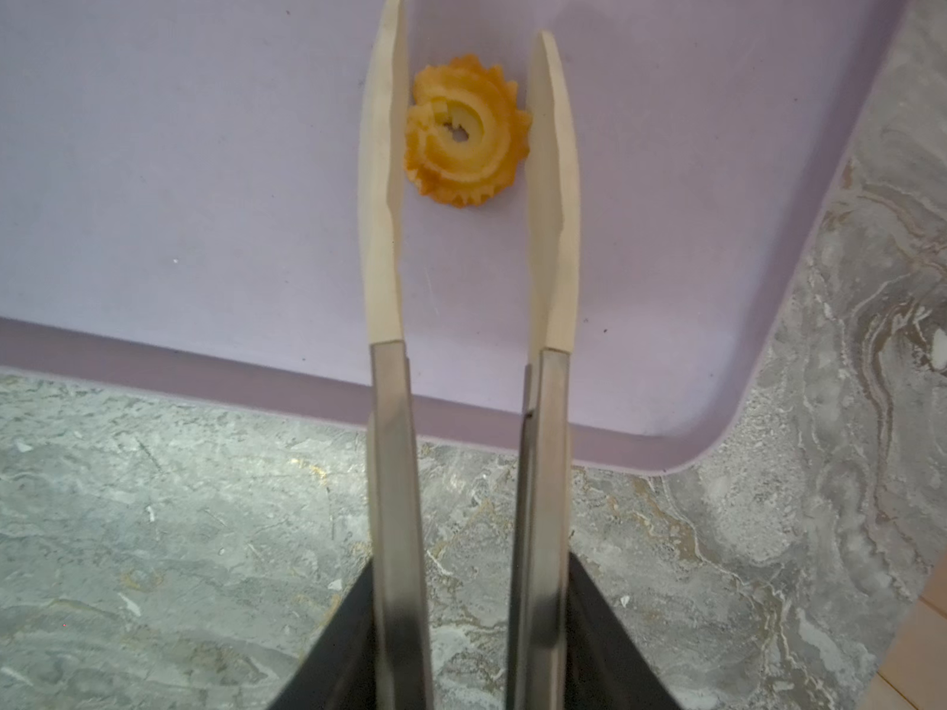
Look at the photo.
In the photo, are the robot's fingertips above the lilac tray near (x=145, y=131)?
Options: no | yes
no

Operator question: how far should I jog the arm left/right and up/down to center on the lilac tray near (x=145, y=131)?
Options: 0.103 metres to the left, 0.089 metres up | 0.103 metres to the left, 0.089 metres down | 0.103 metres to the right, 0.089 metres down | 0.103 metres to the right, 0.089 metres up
0.103 metres to the left, 0.089 metres up

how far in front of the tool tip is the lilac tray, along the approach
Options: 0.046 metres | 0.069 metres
0.069 metres

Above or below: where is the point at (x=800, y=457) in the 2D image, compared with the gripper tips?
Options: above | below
above

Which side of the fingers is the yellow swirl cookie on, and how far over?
0.009 metres to the left

